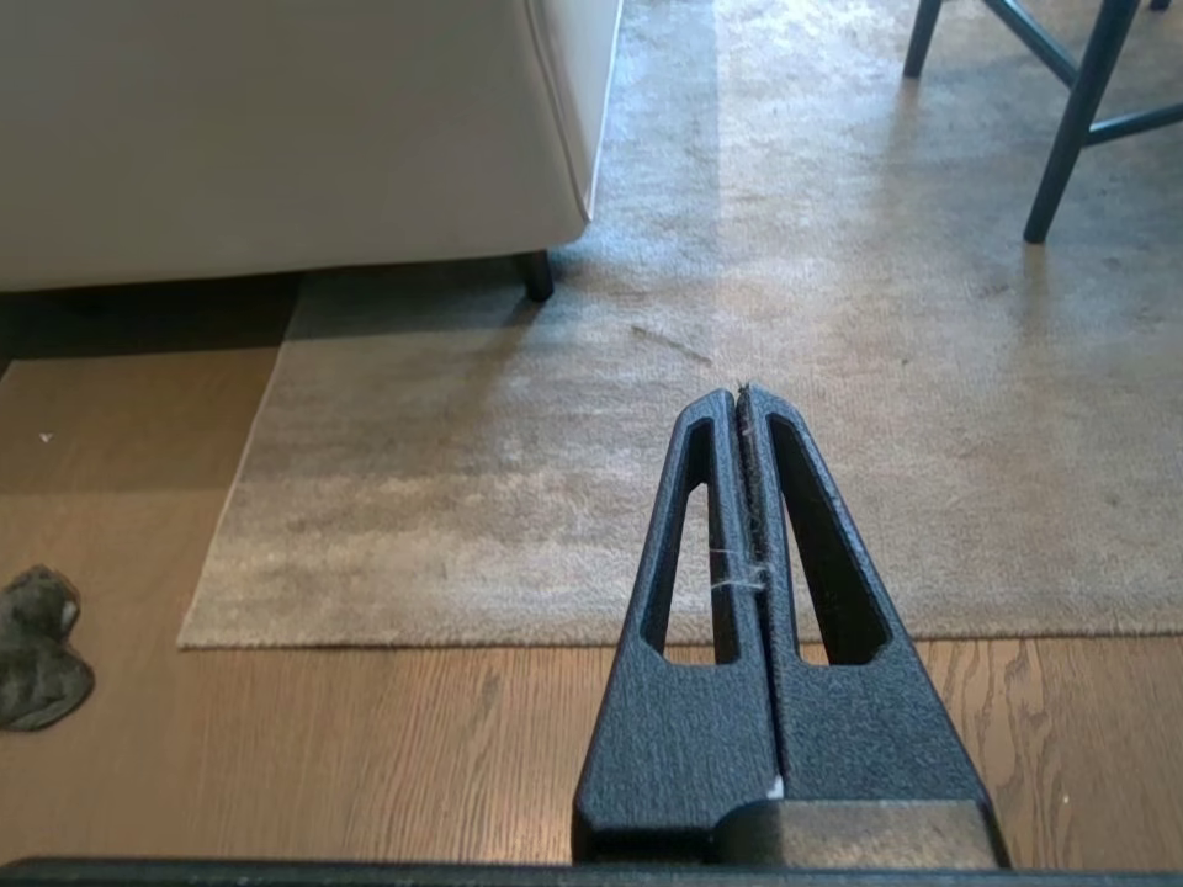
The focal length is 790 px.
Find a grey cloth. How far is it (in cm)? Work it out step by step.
Location: (26, 685)
Edges: (14, 729), (44, 566)
Apparent size = sqrt((44 - 14)**2 + (729 - 566)**2) = 166 px
Physical size ~ 17.1 cm
Distance = focal length * physical size / apparent size = 790 * 17.1 / 166 = 81.4 cm
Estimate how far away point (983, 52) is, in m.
1.18
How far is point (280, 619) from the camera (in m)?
0.82
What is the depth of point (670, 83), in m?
1.22
